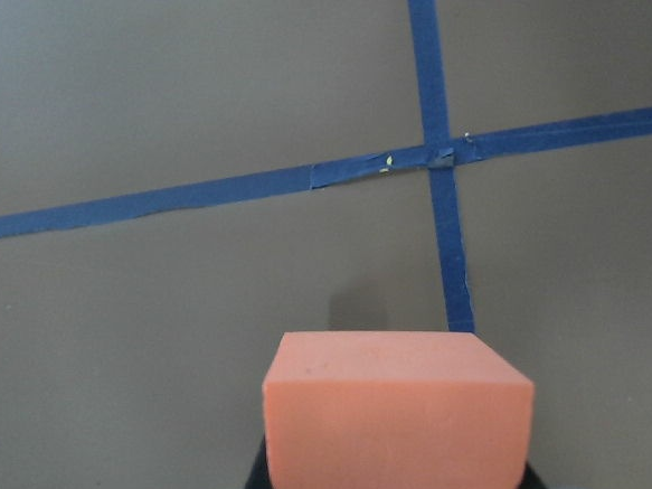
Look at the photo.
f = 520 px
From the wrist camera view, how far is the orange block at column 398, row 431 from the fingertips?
Close to 4.9 cm.

